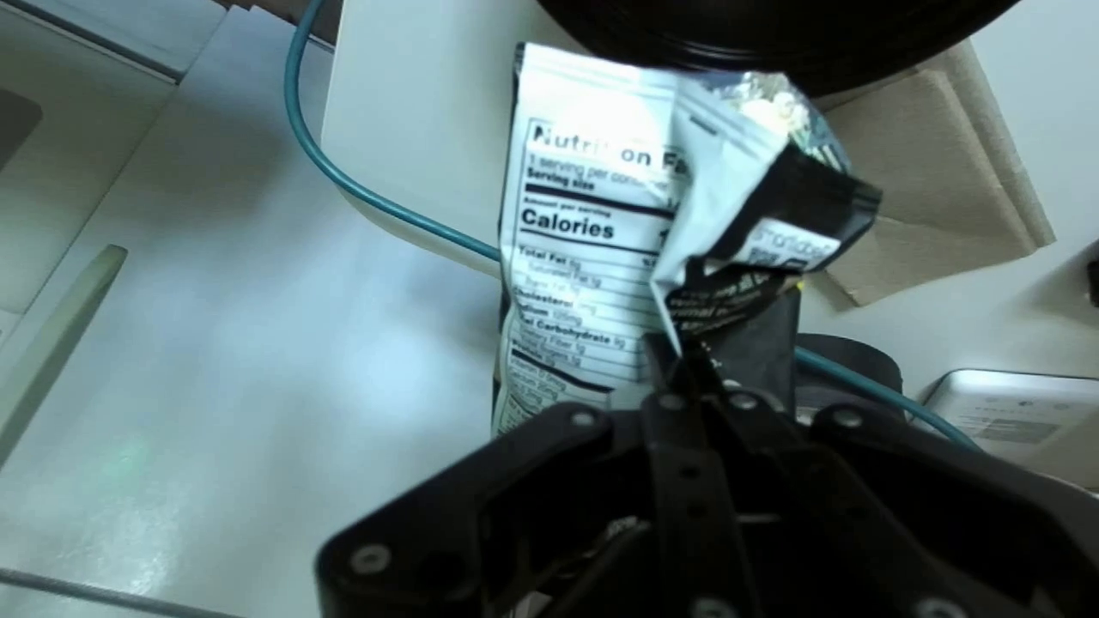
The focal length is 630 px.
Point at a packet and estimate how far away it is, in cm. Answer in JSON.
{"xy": [658, 183], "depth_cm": 14.7}
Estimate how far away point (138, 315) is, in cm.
90.1
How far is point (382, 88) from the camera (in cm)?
35.5
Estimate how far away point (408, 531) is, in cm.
9.0
